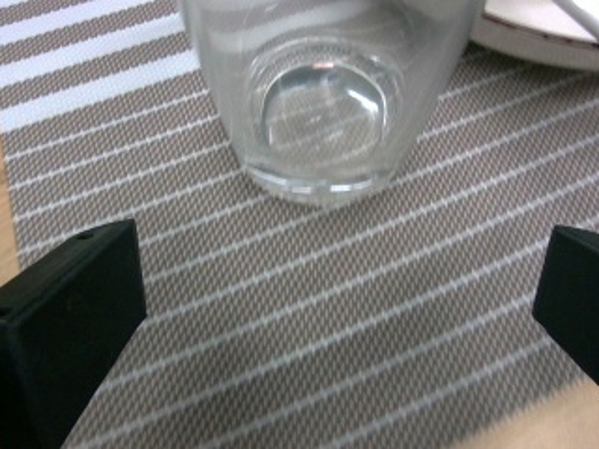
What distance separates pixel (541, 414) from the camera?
Approximately 11.1 centimeters
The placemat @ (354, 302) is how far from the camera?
Approximately 12.5 centimeters
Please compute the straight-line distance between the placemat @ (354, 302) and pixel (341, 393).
Approximately 2.7 centimeters
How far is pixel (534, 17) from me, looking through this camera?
Approximately 16.2 centimeters
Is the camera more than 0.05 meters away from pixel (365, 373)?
Yes
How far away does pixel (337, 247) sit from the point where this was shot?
Approximately 13.2 centimeters
